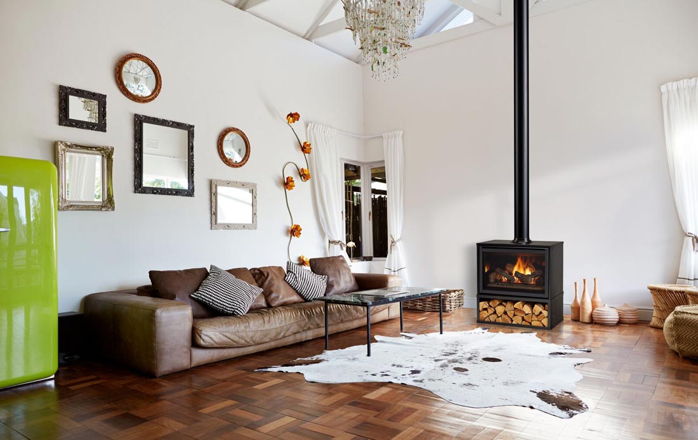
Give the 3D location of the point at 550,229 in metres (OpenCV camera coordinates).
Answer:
(2.42, 0.12, 5.98)

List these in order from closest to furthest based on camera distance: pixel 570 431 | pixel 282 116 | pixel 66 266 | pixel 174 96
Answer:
1. pixel 570 431
2. pixel 66 266
3. pixel 174 96
4. pixel 282 116

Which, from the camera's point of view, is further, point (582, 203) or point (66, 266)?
point (582, 203)

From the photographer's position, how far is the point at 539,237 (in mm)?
6062

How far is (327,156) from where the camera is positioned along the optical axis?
675cm

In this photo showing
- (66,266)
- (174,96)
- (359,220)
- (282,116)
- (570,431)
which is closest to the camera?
(570,431)

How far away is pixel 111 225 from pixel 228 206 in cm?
134

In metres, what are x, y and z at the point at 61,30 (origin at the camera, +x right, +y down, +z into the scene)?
(-2.41, -1.59, 4.17)

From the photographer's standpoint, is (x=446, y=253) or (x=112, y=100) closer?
(x=112, y=100)

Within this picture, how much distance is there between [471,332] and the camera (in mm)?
4992

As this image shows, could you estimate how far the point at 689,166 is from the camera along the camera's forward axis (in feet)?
16.6

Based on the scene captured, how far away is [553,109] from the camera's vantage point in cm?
597

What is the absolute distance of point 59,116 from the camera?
13.6 ft

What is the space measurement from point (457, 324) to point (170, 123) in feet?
12.0

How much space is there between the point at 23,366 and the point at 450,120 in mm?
5490

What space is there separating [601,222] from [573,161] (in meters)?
0.78

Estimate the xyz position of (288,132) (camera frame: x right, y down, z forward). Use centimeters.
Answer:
(-77, -110, 629)

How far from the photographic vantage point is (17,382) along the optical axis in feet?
11.0

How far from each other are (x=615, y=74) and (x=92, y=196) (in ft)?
18.2

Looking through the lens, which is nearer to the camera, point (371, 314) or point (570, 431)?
point (570, 431)

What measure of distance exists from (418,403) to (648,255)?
12.3 ft

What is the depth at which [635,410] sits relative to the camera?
273cm

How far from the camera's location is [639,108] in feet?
17.9
